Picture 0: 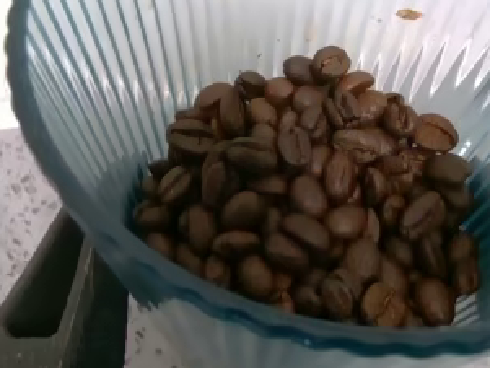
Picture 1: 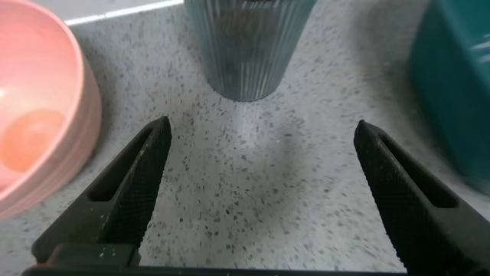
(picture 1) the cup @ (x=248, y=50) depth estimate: 15cm
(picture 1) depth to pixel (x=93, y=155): 20cm
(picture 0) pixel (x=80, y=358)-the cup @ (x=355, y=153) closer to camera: pixel (x=80, y=358)
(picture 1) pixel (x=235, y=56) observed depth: 16cm
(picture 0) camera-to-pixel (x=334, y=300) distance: 10cm
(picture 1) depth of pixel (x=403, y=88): 22cm
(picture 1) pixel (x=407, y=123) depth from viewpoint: 21cm
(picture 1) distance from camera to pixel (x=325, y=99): 22cm
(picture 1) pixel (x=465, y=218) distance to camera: 7cm
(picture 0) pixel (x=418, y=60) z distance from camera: 14cm
